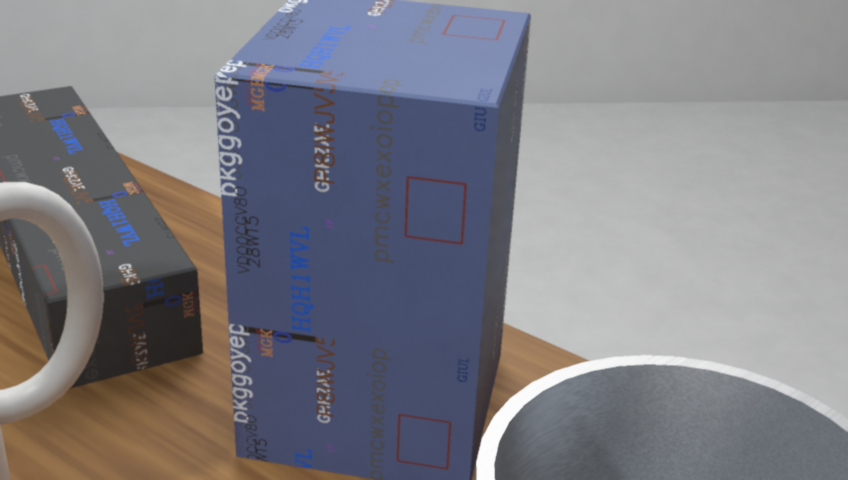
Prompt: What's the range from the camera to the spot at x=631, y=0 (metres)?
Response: about 2.66 m

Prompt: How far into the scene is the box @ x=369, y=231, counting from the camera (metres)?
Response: about 0.30 m

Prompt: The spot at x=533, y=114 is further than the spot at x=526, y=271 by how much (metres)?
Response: about 0.63 m

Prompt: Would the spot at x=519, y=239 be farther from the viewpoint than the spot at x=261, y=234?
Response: yes

